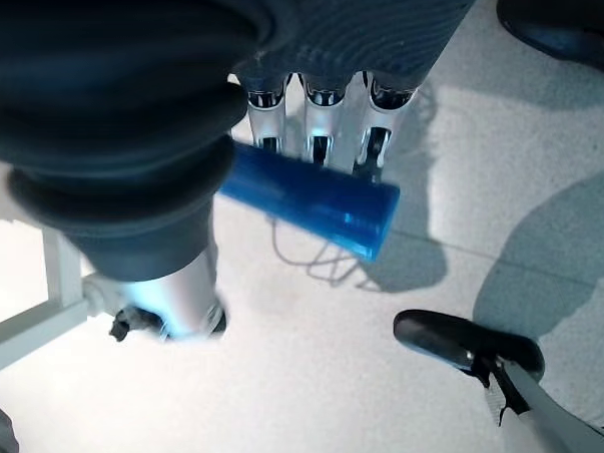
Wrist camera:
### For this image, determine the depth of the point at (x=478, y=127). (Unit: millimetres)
Maybe 512 millimetres.

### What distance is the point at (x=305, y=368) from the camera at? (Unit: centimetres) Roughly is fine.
Somewhere near 66 centimetres.

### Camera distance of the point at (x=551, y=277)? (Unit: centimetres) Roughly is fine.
I'd estimate 53 centimetres.

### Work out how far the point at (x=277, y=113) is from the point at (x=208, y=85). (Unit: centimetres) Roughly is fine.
I get 11 centimetres.

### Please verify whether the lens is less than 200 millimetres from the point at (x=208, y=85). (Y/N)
Y

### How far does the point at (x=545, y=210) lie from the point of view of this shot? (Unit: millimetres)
I'd estimate 517 millimetres.

